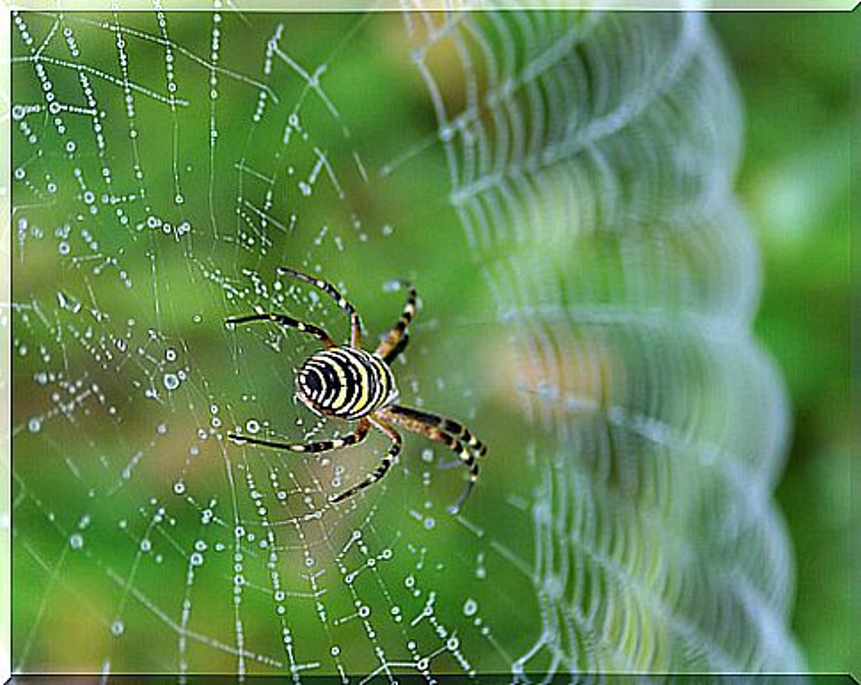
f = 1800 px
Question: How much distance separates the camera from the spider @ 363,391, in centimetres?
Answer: about 22.5 centimetres

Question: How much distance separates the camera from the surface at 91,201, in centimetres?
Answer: about 24.7 centimetres

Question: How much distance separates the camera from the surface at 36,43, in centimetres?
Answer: about 24.9 centimetres

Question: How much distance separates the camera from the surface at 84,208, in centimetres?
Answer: about 24.9 centimetres

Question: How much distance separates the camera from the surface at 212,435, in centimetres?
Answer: about 24.2 centimetres

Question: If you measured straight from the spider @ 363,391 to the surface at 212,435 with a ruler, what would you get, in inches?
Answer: about 1.1 inches

